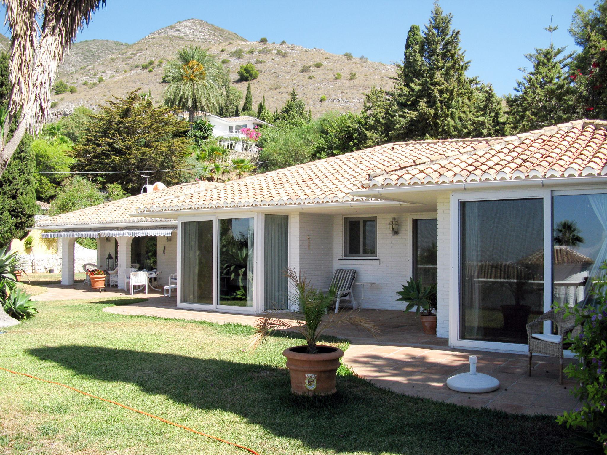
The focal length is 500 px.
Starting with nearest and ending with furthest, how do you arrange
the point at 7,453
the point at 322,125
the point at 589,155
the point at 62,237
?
the point at 7,453, the point at 589,155, the point at 62,237, the point at 322,125

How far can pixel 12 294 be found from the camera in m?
13.1

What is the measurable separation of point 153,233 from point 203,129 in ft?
113

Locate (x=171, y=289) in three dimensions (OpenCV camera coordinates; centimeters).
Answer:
(-526, 247, 1981)

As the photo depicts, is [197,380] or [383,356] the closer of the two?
[197,380]

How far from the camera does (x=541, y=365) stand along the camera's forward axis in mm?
8086

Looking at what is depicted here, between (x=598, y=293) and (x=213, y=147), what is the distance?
39191mm

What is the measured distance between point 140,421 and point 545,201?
23.4ft

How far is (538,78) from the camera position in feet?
98.8

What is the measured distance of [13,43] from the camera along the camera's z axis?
1052 centimetres

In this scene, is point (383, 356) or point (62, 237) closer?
point (383, 356)

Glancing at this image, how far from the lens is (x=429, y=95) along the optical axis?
31188mm

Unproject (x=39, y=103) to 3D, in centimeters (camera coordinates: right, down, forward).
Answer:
(-589, -277, 1114)

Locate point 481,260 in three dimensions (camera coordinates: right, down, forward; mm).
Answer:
(3214, 598, 9016)

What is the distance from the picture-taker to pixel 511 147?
33.3ft

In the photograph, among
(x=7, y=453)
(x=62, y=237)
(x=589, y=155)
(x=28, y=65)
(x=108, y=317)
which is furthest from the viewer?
(x=62, y=237)

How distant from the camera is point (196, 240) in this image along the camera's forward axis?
49.9 feet

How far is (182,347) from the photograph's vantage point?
9.74 m

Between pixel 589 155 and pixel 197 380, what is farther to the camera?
pixel 589 155

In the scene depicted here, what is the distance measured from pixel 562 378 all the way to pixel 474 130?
25715 millimetres

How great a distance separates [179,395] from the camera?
6.66m

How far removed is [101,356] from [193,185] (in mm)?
16100

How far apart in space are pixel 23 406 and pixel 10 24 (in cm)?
803
